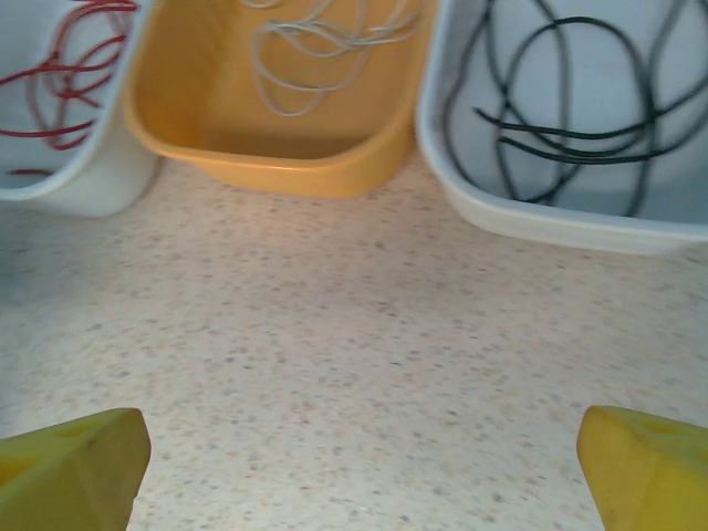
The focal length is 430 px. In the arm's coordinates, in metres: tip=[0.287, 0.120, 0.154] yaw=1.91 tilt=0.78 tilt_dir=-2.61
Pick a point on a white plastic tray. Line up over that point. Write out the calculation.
White plastic tray: at (682, 168)
Spot straight below the gripper: (412, 415)
Offset right in the image ≈ 0.147 m
Offset up in the image ≈ 0.122 m
Image right, in the arm's axes = (cos(yaw), sin(yaw)) = (cos(1.91), sin(1.91)) = (-0.333, 0.943)
Image up, in the arm's axes = (-sin(yaw), cos(yaw)) = (-0.943, -0.333)
Move = offset right × image right + offset up × image up = 0.147 × (-0.333, 0.943) + 0.122 × (-0.943, -0.333) = (-0.164, 0.098) m
Goal = tip + move = (0.287, 0.120) + (-0.164, 0.098) = (0.123, 0.218) m
Distance to move = √((-0.164)² + 0.098²) = 0.191 m
Lined up to begin with (within 0.02 m)? 0.191 ≥ 0.02, so no
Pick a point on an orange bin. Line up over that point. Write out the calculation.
Orange bin: at (195, 107)
Spot straight below the gripper: (412, 415)
Offset right in the image ≈ -0.130 m
Offset up in the image ≈ 0.190 m
Image right, in the arm's axes = (cos(yaw), sin(yaw)) = (cos(1.91), sin(1.91)) = (-0.333, 0.943)
Image up, in the arm's axes = (-sin(yaw), cos(yaw)) = (-0.943, -0.333)
Move = offset right × image right + offset up × image up = -0.130 × (-0.333, 0.943) + 0.190 × (-0.943, -0.333) = (-0.136, -0.186) m
Goal = tip + move = (0.287, 0.120) + (-0.136, -0.186) = (0.151, -0.066) m
Distance to move = √((-0.136)² + (-0.186)²) = 0.230 m
Lined up to begin with (within 0.02 m)? 0.230 ≥ 0.02, so no
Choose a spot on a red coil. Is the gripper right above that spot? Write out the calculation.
Red coil: at (55, 76)
Spot straight below the gripper: (412, 415)
Offset right in the image ≈ -0.265 m
Offset up in the image ≈ 0.250 m
Image right, in the arm's axes = (cos(yaw), sin(yaw)) = (cos(1.91), sin(1.91)) = (-0.333, 0.943)
Image up, in the arm's axes = (-sin(yaw), cos(yaw)) = (-0.943, -0.333)
Move = offset right × image right + offset up × image up = -0.265 × (-0.333, 0.943) + 0.250 × (-0.943, -0.333) = (-0.148, -0.333) m
Goal = tip + move = (0.287, 0.120) + (-0.148, -0.333) = (0.139, -0.213) m
Distance to move = √((-0.148)² + (-0.333)²) = 0.364 m
Lined up (within 0.02 m)? 0.364 ≥ 0.02, so no
